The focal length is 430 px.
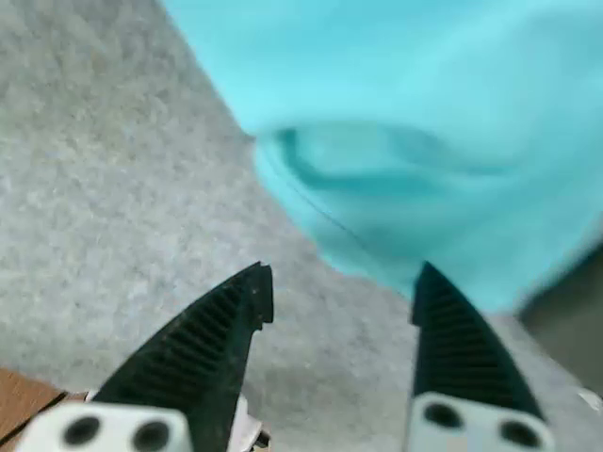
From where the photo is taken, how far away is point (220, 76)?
5.85 inches

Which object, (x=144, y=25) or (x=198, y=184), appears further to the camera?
(x=198, y=184)

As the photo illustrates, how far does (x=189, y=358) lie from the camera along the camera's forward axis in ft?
0.309

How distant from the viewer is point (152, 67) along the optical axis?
150 millimetres

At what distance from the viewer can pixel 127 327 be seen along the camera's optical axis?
215 mm

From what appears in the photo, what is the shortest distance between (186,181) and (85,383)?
0.144 metres

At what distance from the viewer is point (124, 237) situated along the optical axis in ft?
0.628

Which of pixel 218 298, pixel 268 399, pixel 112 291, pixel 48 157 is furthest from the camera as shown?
pixel 268 399

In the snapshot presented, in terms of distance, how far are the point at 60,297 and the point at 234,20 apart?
0.495ft

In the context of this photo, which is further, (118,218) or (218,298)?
(118,218)

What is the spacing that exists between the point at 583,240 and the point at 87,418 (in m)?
0.169

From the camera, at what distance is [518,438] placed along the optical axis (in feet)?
0.233

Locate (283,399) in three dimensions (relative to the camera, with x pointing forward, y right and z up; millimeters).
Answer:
(251, -8, -105)

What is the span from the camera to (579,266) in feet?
0.548

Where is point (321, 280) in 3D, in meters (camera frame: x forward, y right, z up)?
(0.200, 0.012, -0.028)

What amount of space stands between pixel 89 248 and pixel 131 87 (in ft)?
0.258

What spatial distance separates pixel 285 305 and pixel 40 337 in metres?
0.124

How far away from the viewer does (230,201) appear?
0.586ft

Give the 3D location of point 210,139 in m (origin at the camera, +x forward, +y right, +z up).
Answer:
(0.164, -0.033, 0.031)

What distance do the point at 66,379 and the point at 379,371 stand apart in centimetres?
17.1

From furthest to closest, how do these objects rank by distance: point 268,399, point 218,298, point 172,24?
point 268,399 → point 172,24 → point 218,298

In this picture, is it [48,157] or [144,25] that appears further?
[48,157]

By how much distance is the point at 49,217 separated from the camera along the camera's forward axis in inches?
7.26
